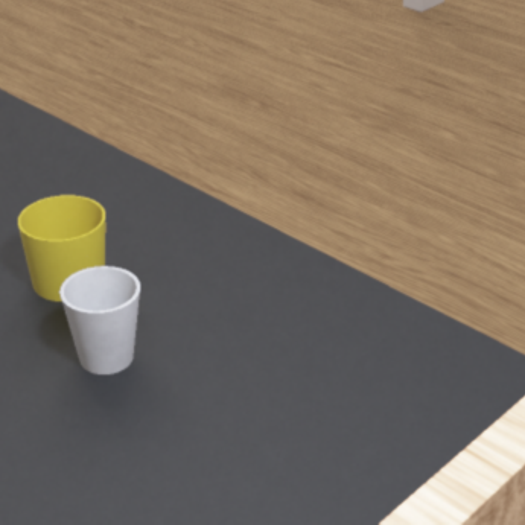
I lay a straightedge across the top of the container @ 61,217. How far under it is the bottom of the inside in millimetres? around 70 mm
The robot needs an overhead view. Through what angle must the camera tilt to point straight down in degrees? around 56 degrees
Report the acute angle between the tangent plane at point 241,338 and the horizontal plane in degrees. around 0 degrees
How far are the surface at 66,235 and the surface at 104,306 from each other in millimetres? around 149 mm
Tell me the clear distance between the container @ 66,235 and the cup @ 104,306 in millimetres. around 58 mm
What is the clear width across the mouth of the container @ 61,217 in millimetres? around 83 mm
